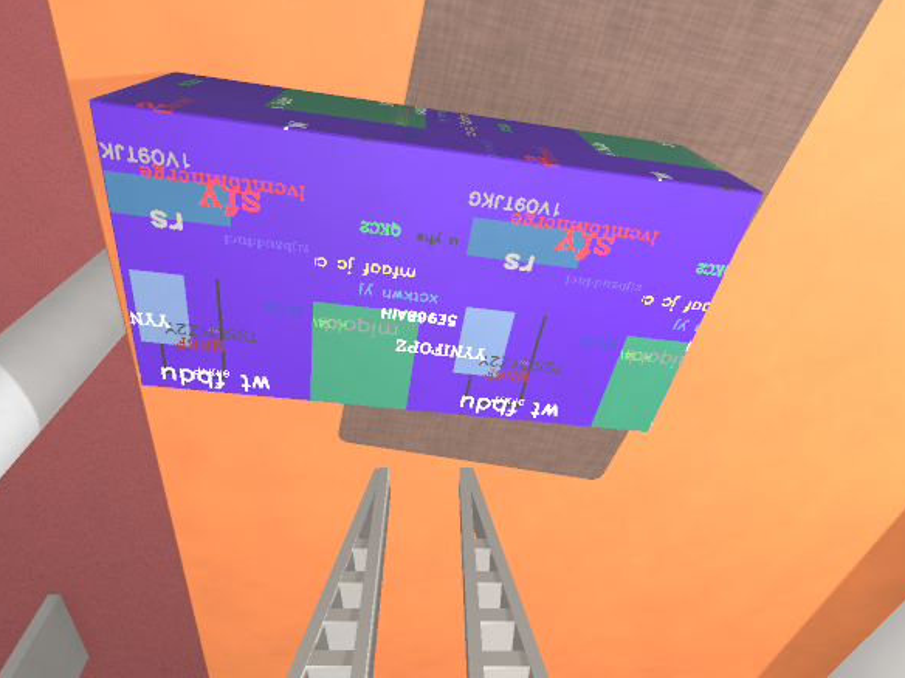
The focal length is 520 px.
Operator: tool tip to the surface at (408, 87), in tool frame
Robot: 0.012 m to the left; 0.071 m up; 0.183 m forward
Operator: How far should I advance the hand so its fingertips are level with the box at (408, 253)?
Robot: 0.108 m
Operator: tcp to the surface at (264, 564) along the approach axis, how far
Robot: 0.194 m
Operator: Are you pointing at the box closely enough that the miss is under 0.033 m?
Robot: yep
